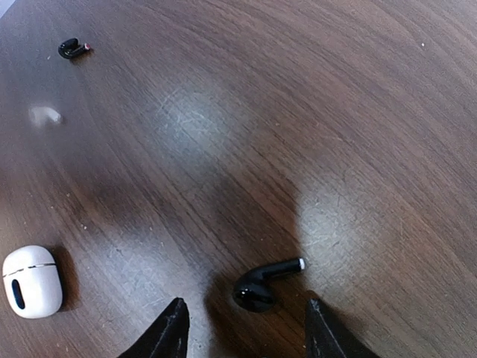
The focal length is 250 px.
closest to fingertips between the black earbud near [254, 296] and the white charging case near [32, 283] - The black earbud.
